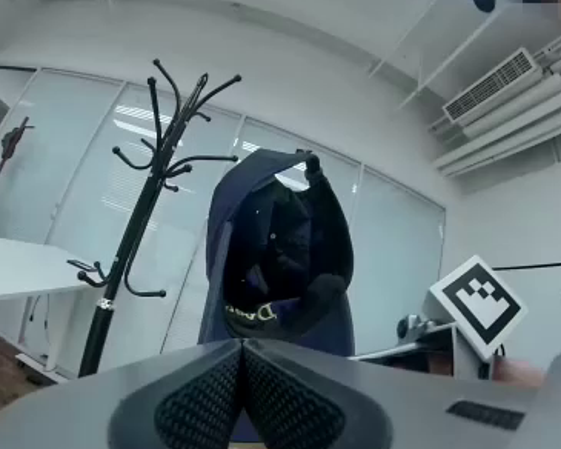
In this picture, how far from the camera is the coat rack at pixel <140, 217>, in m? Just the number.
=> 0.49
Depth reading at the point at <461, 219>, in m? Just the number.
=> 2.13
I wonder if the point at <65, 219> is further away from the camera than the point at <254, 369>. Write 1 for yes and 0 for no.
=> 1
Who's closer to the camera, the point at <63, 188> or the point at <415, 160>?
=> point at <63, 188>
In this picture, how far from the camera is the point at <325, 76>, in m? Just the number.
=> 1.86
